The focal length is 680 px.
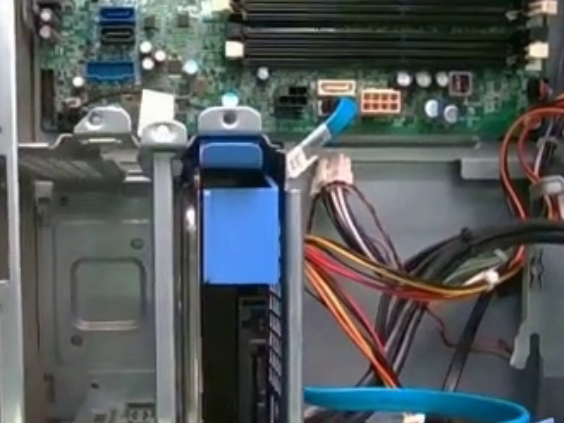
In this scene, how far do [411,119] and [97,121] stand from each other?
19.8 cm

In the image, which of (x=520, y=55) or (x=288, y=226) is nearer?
(x=288, y=226)

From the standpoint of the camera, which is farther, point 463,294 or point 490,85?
point 490,85

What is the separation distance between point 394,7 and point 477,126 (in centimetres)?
7.1

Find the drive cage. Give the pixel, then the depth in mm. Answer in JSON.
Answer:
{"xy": [86, 289], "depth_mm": 331}

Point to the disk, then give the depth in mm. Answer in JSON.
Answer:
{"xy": [241, 360], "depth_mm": 193}

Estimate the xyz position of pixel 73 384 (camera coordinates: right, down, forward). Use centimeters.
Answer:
(-10.5, 8.7, 32.8)

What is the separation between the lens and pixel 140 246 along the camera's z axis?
33.5 cm

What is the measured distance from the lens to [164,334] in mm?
188

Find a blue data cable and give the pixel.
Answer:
(422, 399)

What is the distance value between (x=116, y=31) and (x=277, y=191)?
164 millimetres

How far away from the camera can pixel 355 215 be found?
0.35m

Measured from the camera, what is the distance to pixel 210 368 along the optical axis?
192mm

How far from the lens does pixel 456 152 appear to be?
359mm

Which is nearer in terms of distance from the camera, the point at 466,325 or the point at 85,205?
the point at 85,205

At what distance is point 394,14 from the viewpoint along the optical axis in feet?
1.11

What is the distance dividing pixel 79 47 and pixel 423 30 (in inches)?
6.47

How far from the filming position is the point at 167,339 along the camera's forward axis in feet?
0.62

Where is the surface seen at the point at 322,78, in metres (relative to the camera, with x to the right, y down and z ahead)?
(0.018, -0.063, 0.337)

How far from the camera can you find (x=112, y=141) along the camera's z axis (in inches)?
7.60
